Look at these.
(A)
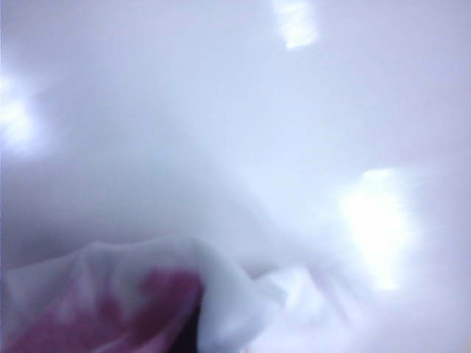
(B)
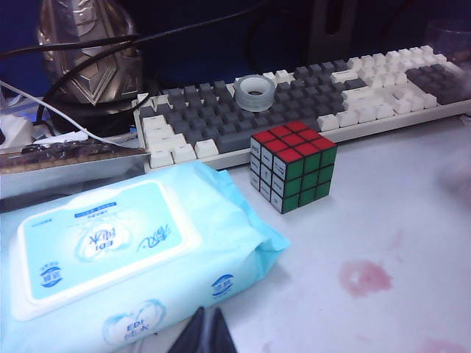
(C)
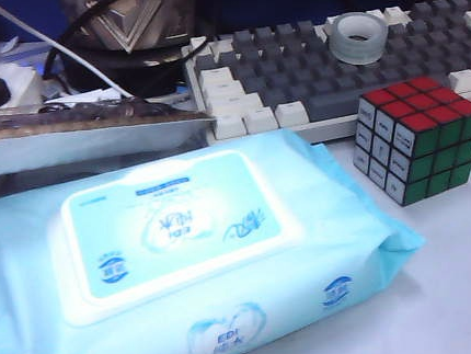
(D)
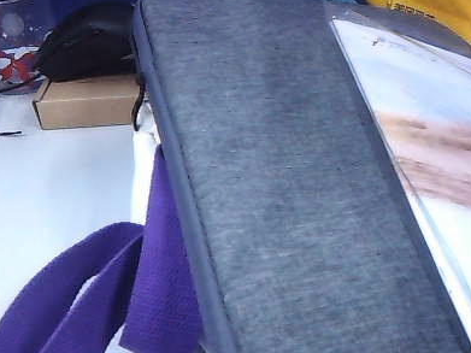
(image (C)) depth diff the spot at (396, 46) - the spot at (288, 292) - 0.173 meters
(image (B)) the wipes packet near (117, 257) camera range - 0.201 meters
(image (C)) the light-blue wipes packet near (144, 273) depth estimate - 0.215 meters
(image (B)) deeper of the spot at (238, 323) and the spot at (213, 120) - The spot at (213, 120)
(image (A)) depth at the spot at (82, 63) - 0.110 meters
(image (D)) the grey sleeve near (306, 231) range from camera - 0.205 meters
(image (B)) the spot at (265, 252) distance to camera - 0.227 meters
